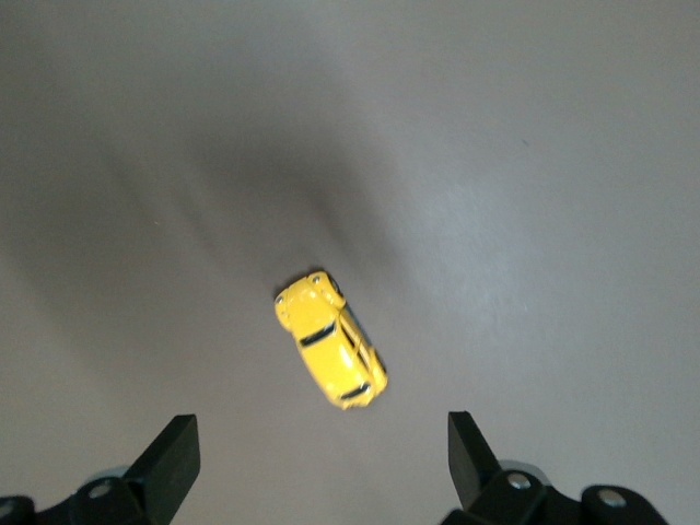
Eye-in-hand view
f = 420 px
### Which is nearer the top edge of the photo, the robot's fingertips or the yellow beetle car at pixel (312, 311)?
The yellow beetle car at pixel (312, 311).

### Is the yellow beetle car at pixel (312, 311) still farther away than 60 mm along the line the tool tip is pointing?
Yes.

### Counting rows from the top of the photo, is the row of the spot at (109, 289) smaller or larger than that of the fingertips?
Smaller.

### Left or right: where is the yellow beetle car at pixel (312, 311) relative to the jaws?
Left.

